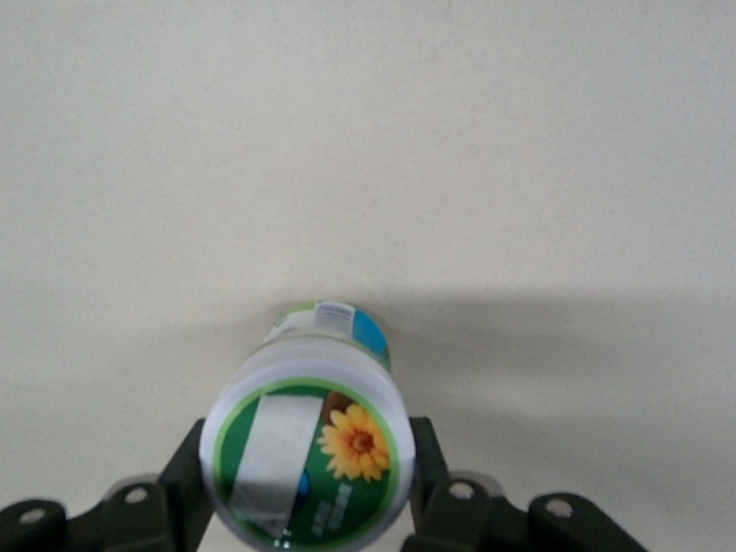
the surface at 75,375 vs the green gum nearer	the green gum
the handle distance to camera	not found
